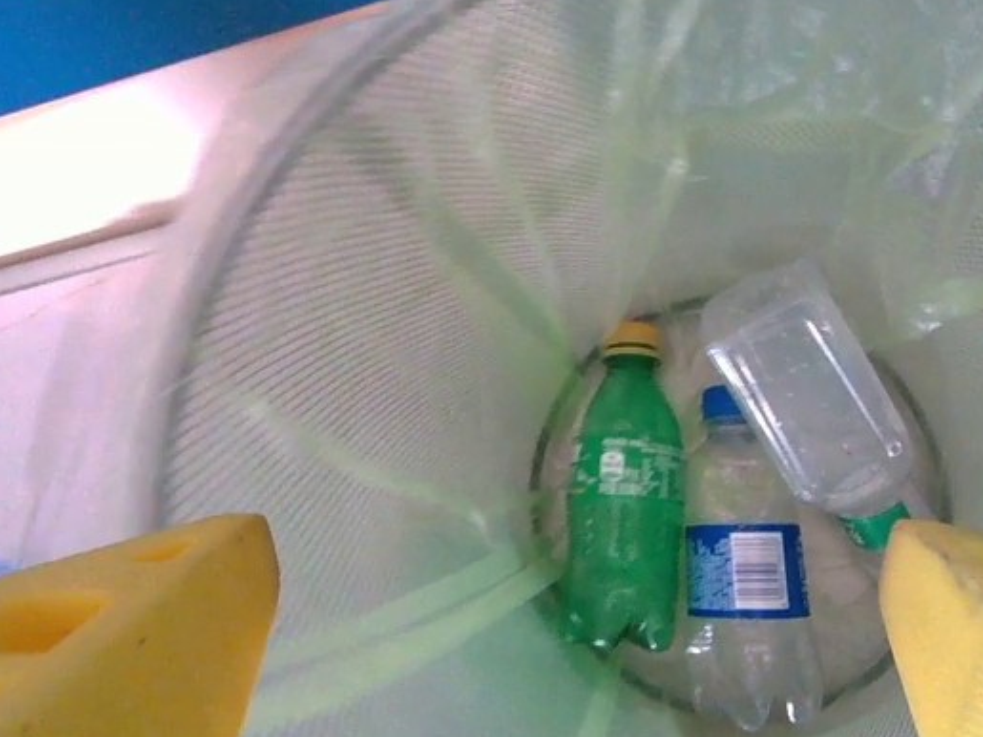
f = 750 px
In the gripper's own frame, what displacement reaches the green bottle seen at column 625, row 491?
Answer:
23 millimetres right, 175 millimetres down, 206 millimetres forward
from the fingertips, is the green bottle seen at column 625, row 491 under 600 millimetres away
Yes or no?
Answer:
yes
